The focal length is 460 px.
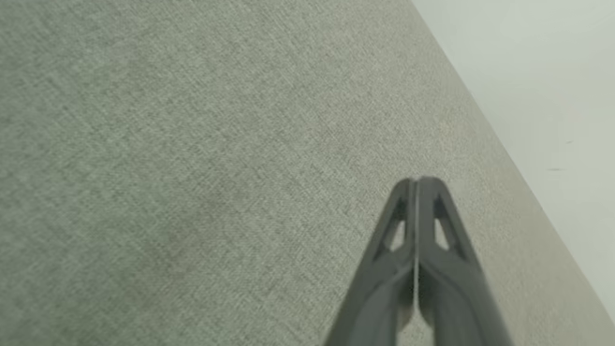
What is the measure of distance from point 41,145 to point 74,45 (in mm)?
42

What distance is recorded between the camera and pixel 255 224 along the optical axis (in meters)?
0.199

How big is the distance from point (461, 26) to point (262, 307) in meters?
0.485

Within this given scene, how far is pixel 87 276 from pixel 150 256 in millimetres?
20

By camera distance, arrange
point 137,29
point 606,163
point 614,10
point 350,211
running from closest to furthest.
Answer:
point 137,29, point 350,211, point 614,10, point 606,163

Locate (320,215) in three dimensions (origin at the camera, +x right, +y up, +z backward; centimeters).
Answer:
(0.7, -2.1, -22.6)

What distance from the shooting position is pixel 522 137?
1.919 feet

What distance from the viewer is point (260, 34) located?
257mm

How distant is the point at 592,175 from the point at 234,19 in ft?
1.794

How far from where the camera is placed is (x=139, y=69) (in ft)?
0.634

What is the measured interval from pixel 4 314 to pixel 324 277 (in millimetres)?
115

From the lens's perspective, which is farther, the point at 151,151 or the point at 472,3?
the point at 472,3

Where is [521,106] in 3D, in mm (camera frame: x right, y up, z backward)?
(285, 91, -566)

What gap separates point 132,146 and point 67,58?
3.7cm

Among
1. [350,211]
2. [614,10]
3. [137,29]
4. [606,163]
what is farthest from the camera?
[606,163]

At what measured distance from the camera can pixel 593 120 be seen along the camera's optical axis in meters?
0.537

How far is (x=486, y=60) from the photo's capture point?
1.829 feet

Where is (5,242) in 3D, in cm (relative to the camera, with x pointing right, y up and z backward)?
(-8.3, -2.0, -14.5)

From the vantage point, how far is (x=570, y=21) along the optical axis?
496 millimetres

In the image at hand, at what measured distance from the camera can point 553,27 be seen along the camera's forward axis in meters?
0.507

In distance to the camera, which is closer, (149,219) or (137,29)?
(149,219)

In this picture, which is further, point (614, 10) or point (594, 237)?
point (594, 237)

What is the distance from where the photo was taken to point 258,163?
213 mm
